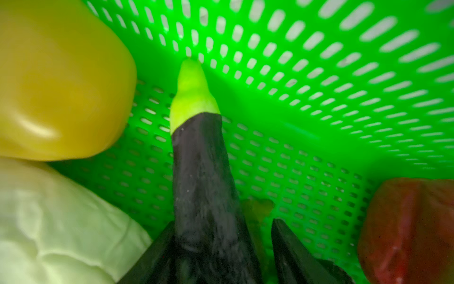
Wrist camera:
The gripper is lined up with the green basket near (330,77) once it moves 4.6 cm right and 7.8 cm up.
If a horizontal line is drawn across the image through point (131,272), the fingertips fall above it.
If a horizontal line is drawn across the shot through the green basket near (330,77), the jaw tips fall below it.
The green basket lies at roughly 6.8 cm from the camera.
